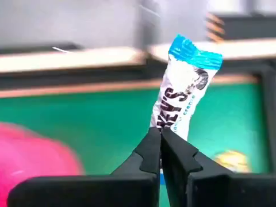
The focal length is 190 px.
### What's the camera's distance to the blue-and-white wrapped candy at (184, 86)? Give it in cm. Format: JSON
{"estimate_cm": 10.0}

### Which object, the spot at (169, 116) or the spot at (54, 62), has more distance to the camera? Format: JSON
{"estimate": "spot at (54, 62)"}

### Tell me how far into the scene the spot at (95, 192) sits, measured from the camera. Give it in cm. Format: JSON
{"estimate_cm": 3.6}

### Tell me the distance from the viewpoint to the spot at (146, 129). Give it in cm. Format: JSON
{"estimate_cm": 23.3}

